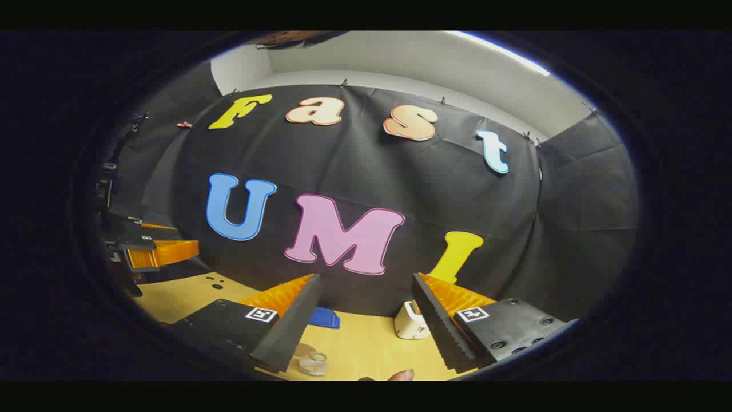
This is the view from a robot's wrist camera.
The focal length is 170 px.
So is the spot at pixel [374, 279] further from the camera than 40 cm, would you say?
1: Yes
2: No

1

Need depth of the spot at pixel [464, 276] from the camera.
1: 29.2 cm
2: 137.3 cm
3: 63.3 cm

3

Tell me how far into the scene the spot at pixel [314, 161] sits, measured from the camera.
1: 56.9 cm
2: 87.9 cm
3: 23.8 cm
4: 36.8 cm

1

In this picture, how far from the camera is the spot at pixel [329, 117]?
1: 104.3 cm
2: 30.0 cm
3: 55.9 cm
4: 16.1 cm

3

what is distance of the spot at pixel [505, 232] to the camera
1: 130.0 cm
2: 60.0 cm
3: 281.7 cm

2

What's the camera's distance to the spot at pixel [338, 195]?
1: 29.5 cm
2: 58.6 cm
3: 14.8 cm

2

